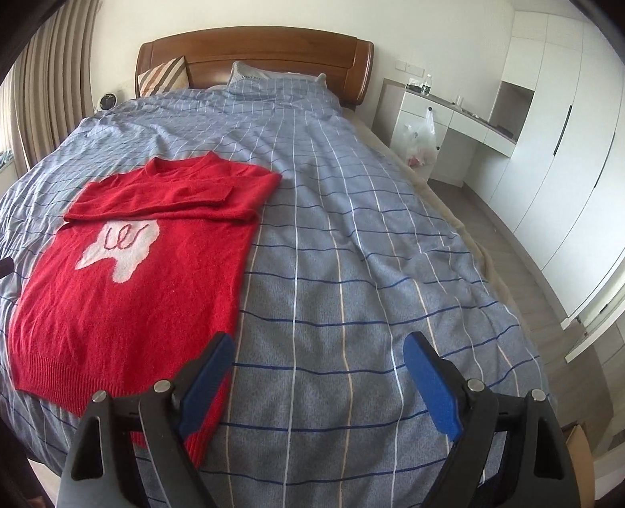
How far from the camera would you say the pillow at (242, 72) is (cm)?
Around 123.6 centimetres
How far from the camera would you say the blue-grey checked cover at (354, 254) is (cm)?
Around 30.6 centimetres
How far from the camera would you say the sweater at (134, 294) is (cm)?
Around 20.1 centimetres
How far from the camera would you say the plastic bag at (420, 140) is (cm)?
Around 143.4 centimetres
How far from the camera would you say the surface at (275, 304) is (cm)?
Around 23.6 centimetres
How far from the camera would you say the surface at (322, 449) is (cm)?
Around 14.8 centimetres
